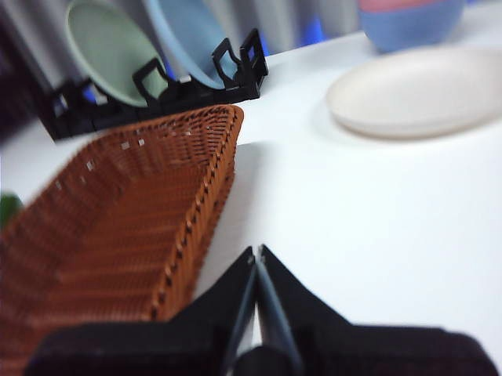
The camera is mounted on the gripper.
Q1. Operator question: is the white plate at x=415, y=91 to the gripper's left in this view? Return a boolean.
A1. False

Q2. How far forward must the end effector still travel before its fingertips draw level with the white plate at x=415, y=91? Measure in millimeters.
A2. 328mm

